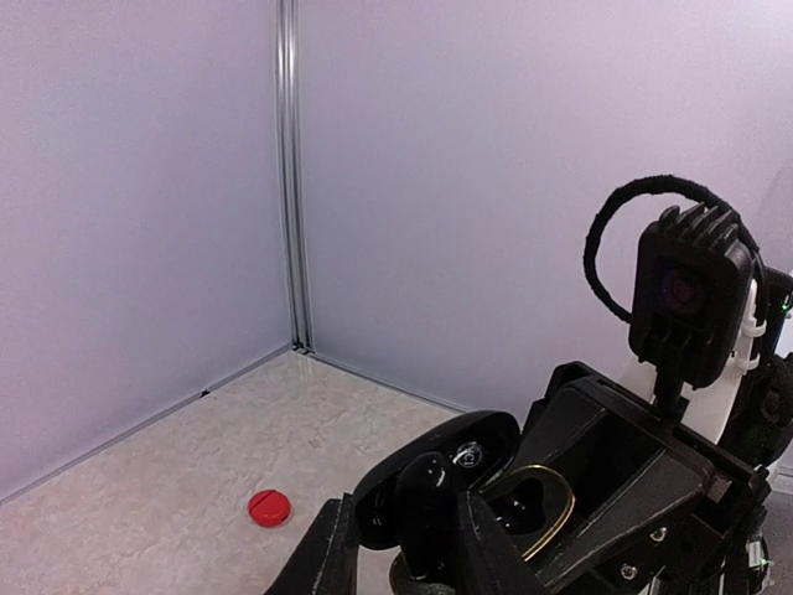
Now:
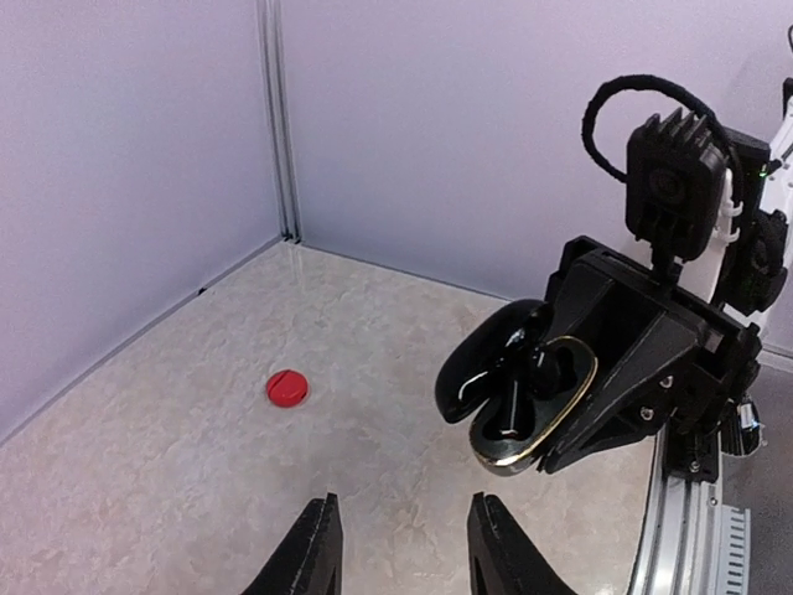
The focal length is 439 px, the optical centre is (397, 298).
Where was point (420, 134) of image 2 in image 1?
[430, 253]
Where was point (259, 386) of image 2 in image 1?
[243, 501]
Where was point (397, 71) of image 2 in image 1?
[408, 187]
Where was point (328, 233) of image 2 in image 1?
[338, 345]
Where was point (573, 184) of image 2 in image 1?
[583, 310]
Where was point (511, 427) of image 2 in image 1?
moved
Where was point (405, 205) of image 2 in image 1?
[414, 324]
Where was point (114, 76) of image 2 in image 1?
[128, 173]
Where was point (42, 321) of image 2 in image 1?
[43, 402]
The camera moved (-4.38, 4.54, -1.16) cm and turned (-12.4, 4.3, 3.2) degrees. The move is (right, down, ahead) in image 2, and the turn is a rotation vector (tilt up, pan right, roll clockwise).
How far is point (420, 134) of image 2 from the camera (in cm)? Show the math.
Match in image 1: (430, 253)
Lens distortion: too large to triangulate
Depth ~ 67.4 cm
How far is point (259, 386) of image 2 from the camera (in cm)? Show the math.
Match in image 1: (243, 501)
Lens distortion: too large to triangulate
Depth ~ 51.6 cm
